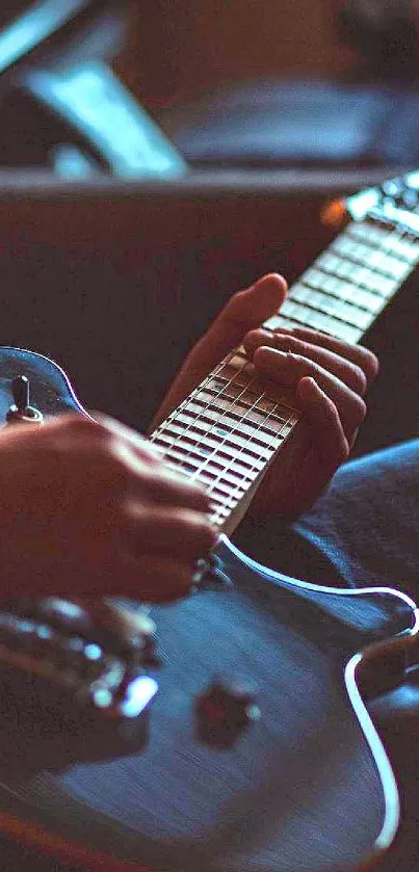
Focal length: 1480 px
Q1. The guitar control knob located at x=226, y=711 is how far from the camera?
A: 57.8 centimetres
B: 106.0 centimetres
A1. A

Q2. What's the grasp width for the guitar control knob located at x=226, y=711?
A: 5.8 centimetres
B: 2.9 centimetres
A2. B

